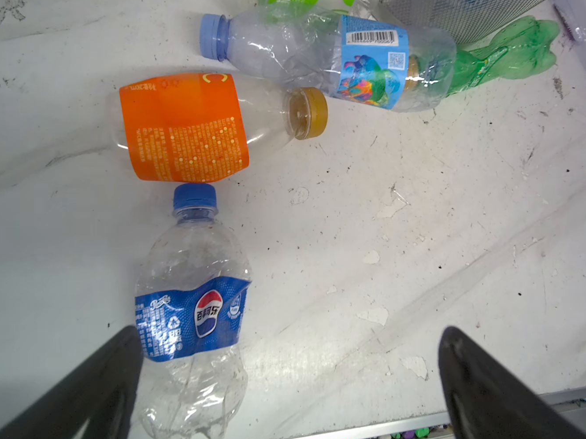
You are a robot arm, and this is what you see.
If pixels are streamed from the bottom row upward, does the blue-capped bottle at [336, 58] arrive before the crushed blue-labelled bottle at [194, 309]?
no
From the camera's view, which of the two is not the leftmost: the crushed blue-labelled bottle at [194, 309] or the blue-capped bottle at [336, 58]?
the blue-capped bottle
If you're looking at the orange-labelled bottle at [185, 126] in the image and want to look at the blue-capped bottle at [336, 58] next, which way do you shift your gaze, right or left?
right
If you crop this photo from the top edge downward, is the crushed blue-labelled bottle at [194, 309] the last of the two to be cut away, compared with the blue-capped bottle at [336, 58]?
yes
